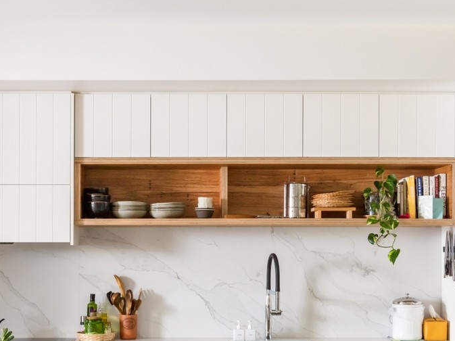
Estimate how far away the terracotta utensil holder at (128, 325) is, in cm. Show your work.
Opposite edges: (128, 314), (128, 340)
Actual span across the view ~ 16.3 cm
Span in the image = 340 - 314 = 26 px
Focal length ~ 700 px
Distance from the camera = focal length * actual span / span in the image = 700 * 16.3 / 26 = 438.8 cm
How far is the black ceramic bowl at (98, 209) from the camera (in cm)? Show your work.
Opposite edges: (88, 209), (111, 209)
Actual span across the view ~ 13.7 cm
Span in the image = 111 - 88 = 23 px
Distance from the camera = focal length * actual span / span in the image = 700 * 13.7 / 23 = 417.0 cm
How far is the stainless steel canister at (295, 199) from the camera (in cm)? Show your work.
Opposite edges: (295, 182), (295, 218)
Actual span across the view ~ 22.6 cm
Span in the image = 218 - 182 = 36 px
Distance from the camera = focal length * actual span / span in the image = 700 * 22.6 / 36 = 439.4 cm
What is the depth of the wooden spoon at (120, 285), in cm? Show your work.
Opposite edges: (116, 274), (124, 296)
Actual span across the view ~ 15.1 cm
Span in the image = sqrt((124 - 116)**2 + (296 - 274)**2) = 23 px
Distance from the camera = focal length * actual span / span in the image = 700 * 15.1 / 23 = 459.6 cm
